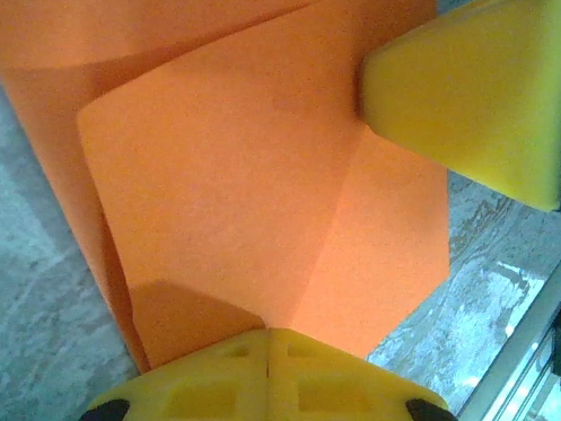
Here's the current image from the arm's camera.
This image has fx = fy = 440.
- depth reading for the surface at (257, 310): 3.5 inches
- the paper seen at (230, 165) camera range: 3.0 inches
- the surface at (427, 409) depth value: 2.5 inches
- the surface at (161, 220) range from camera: 2.7 inches
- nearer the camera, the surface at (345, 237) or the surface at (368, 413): the surface at (368, 413)
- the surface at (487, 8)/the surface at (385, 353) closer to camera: the surface at (487, 8)
